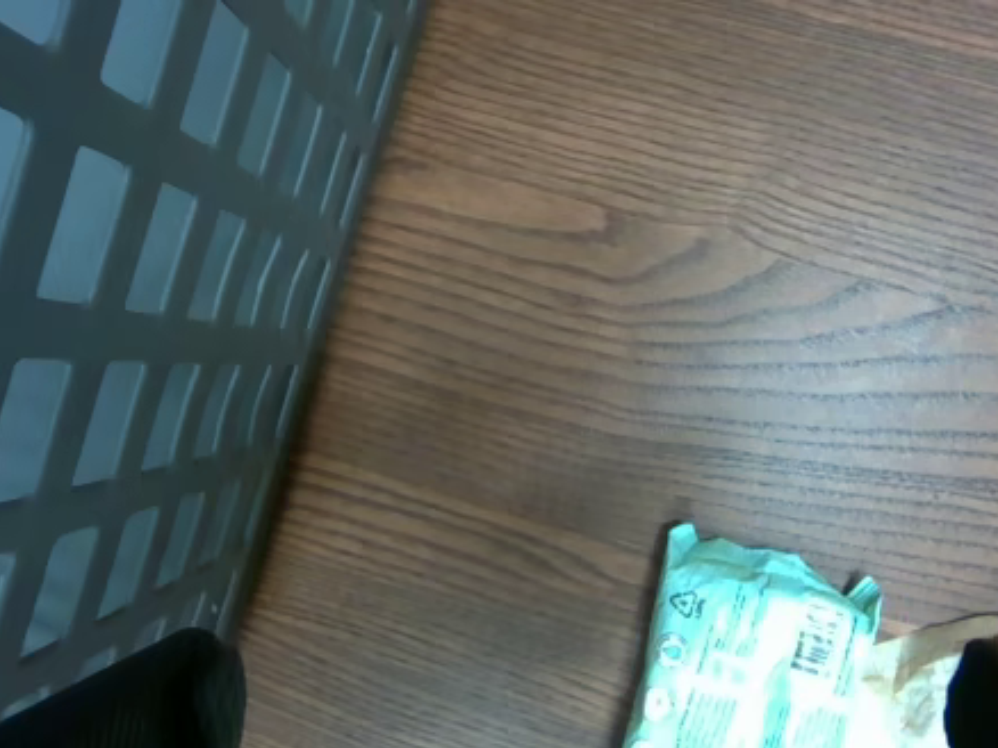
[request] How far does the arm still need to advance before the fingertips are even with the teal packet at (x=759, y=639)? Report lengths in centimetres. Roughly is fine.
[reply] 13 centimetres in the pointing direction.
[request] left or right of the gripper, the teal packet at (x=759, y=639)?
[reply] Right.
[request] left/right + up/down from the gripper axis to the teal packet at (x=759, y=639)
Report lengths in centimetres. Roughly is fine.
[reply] It's 6 centimetres right and 11 centimetres down in the gripper's frame.
